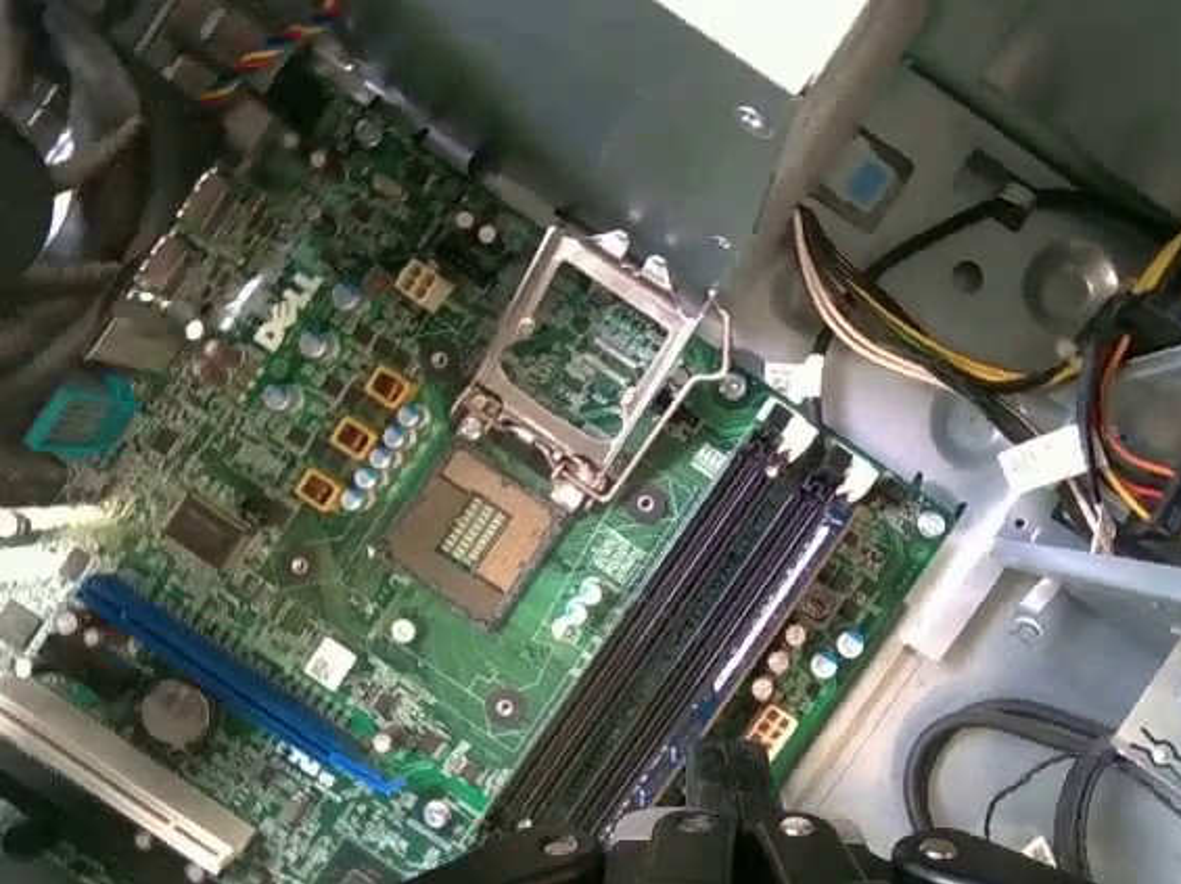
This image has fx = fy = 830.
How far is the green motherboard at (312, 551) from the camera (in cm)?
25.1
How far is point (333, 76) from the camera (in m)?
0.24
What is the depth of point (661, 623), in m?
0.24
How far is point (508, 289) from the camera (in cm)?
24.4
